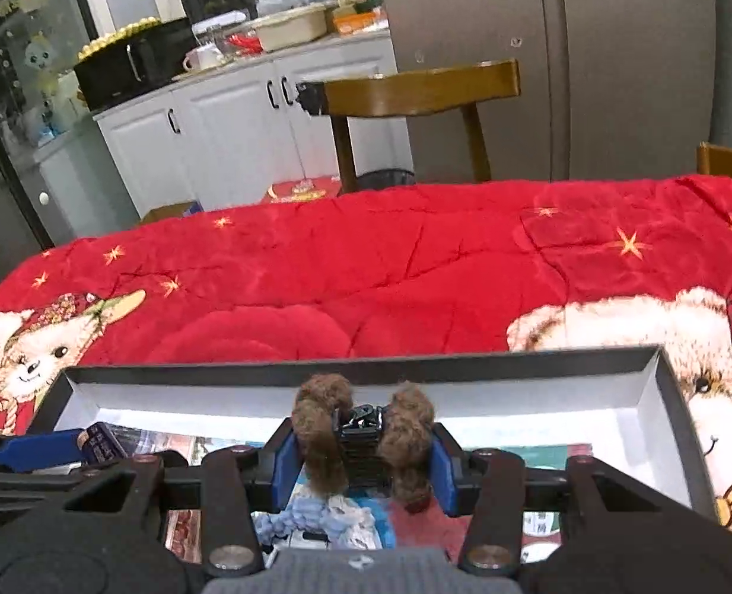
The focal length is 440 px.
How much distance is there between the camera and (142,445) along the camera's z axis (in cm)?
20.6

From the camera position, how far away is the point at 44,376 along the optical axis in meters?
0.283

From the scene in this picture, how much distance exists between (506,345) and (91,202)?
7.041 ft

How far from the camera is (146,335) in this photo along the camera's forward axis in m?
0.297

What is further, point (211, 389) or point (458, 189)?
point (458, 189)

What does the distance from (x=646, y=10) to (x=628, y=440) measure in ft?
3.866

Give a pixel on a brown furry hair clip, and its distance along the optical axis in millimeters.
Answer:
(362, 445), 128 millimeters

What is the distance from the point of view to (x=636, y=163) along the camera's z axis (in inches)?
41.44

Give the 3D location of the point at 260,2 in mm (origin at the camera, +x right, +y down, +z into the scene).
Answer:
(-380, -1085, 1324)

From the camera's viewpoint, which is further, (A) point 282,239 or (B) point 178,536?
(A) point 282,239

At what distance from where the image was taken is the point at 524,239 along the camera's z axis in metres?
0.298

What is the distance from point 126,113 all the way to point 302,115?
2.607ft

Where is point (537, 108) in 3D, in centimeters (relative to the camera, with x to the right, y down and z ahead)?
(45.0, -50.3, 103.6)

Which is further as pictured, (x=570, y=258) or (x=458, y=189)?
(x=458, y=189)

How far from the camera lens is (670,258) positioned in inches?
9.57

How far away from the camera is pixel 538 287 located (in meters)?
0.255

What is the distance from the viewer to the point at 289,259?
327 mm

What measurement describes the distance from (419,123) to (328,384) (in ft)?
3.775
